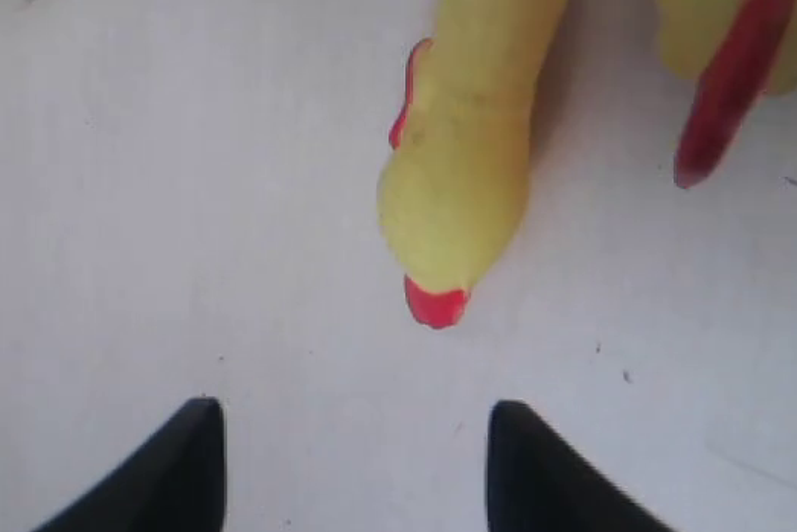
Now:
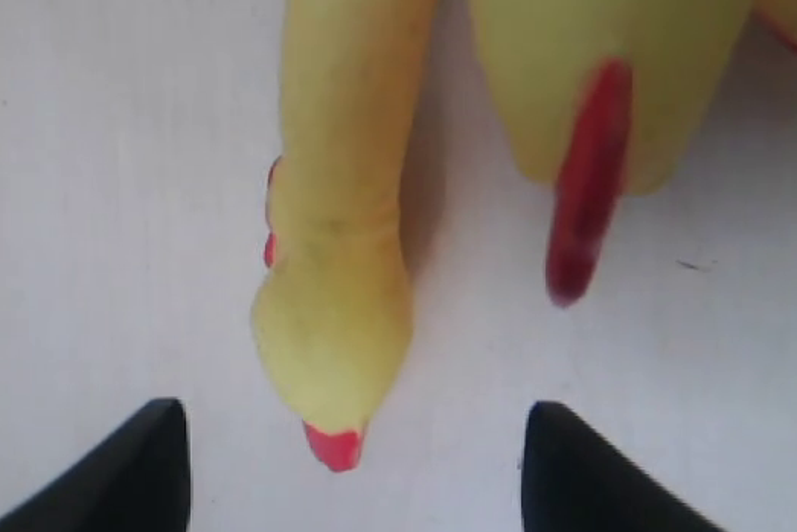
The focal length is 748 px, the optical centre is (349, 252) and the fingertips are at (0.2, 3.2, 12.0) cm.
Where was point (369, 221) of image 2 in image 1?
[508, 100]
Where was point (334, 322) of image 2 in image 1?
[461, 189]
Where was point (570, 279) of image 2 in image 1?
[702, 156]
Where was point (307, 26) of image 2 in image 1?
out of view
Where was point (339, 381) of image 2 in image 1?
[455, 243]
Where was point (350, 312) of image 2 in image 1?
[477, 182]
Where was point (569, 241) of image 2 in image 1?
[712, 115]
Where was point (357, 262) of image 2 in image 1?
[491, 138]
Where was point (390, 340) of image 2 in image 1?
[506, 214]
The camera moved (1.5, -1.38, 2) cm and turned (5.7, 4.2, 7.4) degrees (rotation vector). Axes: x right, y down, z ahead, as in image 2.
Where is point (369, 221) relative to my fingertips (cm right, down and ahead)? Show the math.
Match in image 1: (508, 100)
Lens distortion: small
Corrected for the turn = (508, 100) rotated by (-5.7, -4.2, -7.4) degrees = (434, 162)
Parallax in x = 434 - 369 = 65 px
Pixels from centre = 434 - 349 = 85 px
Depth = (focal length * move right - pixels from centre * move ahead) / parallax = (748 * 1.5 - 85 * 2) / 65 = (1122 - 170) / 65 = 952 / 65 = 14.6 cm
Right of the camera = (x - centre x) * depth / focal length = (369 - 349) * 14.6 / 748 = 0.4 cm
Down from the camera = (y - centre y) * depth / focal length = (221 - 252) * 14.6 / 748 = -0.6 cm
Offset = (right, down, depth) - fingertips = (0.4, -0.6, 14.6) - (0.2, 3.2, 12.0) = (0.2, -3.8, 2.6) cm
Is that point where the fingertips would close? no
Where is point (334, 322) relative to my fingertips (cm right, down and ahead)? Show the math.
Match in image 1: (461, 189)
Lens distortion: small
Corrected for the turn = (461, 189) rotated by (-5.7, -4.2, -7.4) degrees = (401, 253)
Parallax in y = 253 - 322 = -69 px
Pixels from centre = 253 - 252 = 1 px
Depth = (focal length * move down - pixels from centre * move ahead) / parallax = (748 * (-1.38) - 1 * 2) / (-69) = (-1032.24 - 2) / (-69) = -1034.24 / (-69) = 15.0 cm
Right of the camera = (x - centre x) * depth / focal length = (334 - 349) * 15.0 / 748 = -0.3 cm
Down from the camera = (y - centre y) * depth / focal length = (322 - 252) * 15.0 / 748 = 1.4 cm
Offset = (right, down, depth) - fingertips = (-0.3, 1.4, 15.0) - (0.2, 3.2, 12.0) = (-0.5, -1.8, 3.0) cm
Is that point where the fingertips would close? no
